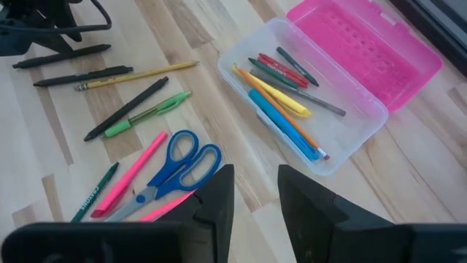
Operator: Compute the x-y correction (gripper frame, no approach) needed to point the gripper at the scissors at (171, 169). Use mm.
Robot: It's 92 mm to the left and 98 mm down.
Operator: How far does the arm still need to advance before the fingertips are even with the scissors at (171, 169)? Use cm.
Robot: Still 17.7 cm.
